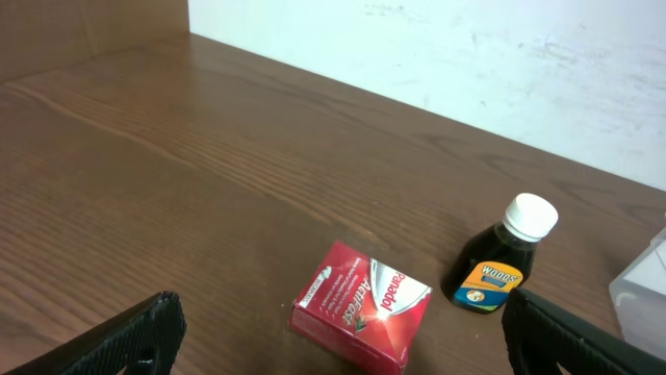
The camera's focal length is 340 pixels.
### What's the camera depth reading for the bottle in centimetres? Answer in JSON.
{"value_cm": 26.0}

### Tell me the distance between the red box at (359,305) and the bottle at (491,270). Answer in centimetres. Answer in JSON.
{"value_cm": 10.7}

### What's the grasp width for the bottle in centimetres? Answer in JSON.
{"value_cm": 4.8}

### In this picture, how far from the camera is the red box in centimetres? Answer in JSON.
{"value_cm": 24.0}

